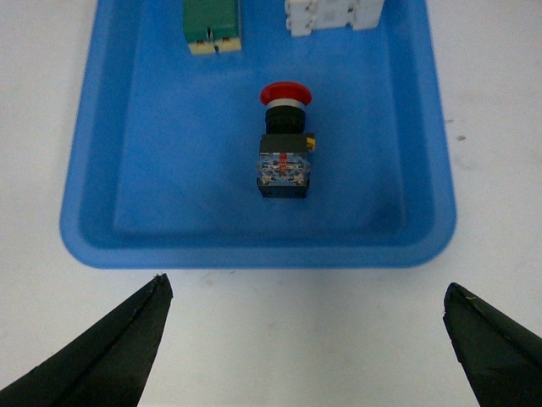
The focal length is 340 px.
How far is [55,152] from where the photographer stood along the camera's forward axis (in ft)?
0.936

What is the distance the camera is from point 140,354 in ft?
0.273

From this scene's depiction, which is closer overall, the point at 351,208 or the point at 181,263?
the point at 181,263

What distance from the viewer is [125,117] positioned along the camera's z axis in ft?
0.924

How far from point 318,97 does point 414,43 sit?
7.9 centimetres

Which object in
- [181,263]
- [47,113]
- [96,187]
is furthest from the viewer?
[47,113]

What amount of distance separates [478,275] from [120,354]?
23.6 cm

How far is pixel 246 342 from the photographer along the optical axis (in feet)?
0.765

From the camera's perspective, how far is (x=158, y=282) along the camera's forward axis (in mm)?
93

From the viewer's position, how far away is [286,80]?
0.921 ft

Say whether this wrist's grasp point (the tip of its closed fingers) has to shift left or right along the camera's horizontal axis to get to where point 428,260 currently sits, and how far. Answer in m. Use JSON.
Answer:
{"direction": "right", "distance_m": 0.087}

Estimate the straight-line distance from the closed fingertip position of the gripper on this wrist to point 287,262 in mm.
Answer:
111

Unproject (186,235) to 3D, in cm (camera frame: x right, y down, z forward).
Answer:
(-6.3, 2.0, 25.3)

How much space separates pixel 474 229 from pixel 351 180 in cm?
9.3

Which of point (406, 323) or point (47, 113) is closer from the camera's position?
point (406, 323)

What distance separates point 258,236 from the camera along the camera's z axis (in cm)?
24.9

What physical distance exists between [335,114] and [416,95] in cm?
6.0

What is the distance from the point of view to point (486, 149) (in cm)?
25.3

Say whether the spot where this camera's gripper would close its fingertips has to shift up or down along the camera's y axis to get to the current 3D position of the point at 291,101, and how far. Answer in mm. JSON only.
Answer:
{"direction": "up", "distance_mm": 97}

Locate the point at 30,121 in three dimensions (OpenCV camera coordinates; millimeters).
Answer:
(-212, -77, 296)

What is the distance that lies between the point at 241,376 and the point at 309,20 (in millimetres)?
280

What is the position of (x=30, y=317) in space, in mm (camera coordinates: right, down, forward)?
(-180, 82, 251)

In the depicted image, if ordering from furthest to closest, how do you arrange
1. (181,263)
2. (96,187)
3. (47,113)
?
1. (47,113)
2. (96,187)
3. (181,263)

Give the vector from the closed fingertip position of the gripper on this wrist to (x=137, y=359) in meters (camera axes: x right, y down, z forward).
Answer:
(-0.041, 0.016, -0.020)

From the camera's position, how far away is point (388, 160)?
0.256 m

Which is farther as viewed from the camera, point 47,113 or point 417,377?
point 47,113

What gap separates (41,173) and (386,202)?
0.281m
